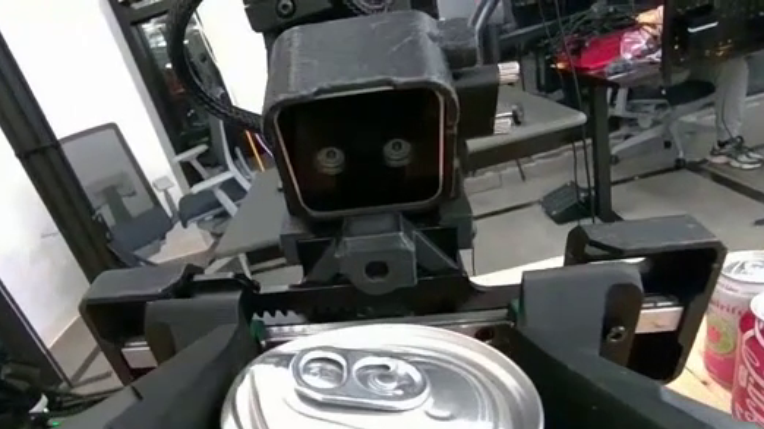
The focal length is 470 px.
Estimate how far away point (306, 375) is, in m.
0.09
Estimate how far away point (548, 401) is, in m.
0.09
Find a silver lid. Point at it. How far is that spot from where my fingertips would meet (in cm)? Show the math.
Where the fingertips would meet: pixel (388, 343), depth: about 10.9 cm
Silver lid: pixel (381, 423), depth: about 7.8 cm
Forward = object depth - fingertip depth = 7.8 - 10.9 = -3.1 cm
Right of the fingertips: about -0.4 cm
Down from the fingertips: about 0.8 cm
Straight-line distance = sqrt(forward^2 + right^2 + down^2) = sqrt((-3.1)^2 + (-0.4)^2 + 0.8^2) = 3.2 cm
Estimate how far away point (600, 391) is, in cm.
7.3
